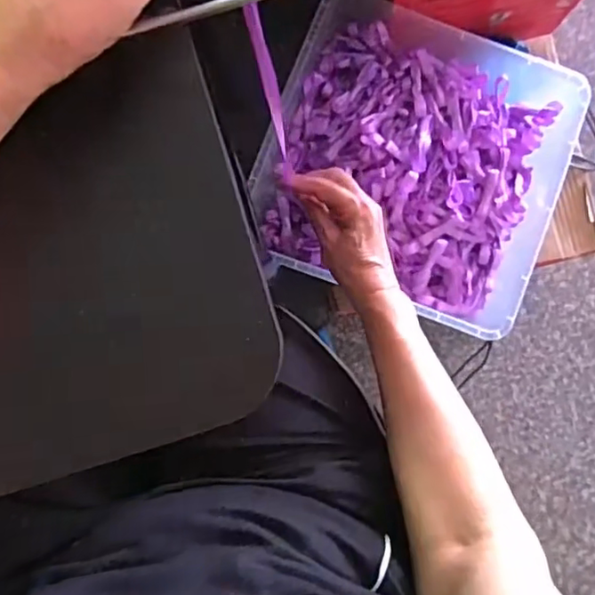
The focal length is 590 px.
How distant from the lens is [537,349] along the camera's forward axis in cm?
99.6

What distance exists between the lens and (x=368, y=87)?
0.628 meters

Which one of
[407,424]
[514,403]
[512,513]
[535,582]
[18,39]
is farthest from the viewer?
[514,403]

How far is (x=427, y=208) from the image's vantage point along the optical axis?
618 millimetres

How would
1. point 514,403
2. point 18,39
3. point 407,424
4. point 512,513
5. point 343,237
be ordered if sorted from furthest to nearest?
1. point 514,403
2. point 343,237
3. point 407,424
4. point 512,513
5. point 18,39

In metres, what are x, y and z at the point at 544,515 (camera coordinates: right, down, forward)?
(0.426, 0.373, 0.997)

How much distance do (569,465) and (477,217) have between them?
600 mm

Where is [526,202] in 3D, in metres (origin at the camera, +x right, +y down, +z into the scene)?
(0.264, -0.110, 0.655)

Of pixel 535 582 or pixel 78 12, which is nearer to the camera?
pixel 78 12

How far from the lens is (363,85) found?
0.627 metres

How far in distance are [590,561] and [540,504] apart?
133 mm

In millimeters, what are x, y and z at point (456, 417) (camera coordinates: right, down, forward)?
(122, 91, 444)

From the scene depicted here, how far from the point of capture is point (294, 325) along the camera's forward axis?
0.527 metres

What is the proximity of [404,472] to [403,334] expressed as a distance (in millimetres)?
109

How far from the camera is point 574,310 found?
999mm

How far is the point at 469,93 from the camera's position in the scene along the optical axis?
24.97 inches

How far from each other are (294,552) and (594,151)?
0.705m

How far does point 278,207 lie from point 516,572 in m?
0.430

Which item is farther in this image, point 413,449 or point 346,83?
point 346,83

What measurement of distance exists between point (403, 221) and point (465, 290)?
105mm

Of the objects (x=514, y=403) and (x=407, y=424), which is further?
(x=514, y=403)

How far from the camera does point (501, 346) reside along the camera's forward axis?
0.991 m

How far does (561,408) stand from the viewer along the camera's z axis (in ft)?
3.270
